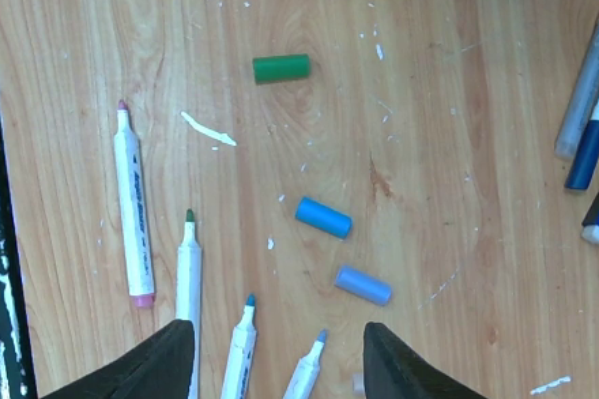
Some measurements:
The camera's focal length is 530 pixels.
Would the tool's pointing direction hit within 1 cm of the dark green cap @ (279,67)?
No
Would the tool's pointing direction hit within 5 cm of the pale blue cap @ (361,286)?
No
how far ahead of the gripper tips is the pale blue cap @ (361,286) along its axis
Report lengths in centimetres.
10.1 cm
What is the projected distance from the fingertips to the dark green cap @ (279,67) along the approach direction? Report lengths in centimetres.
18.7 cm
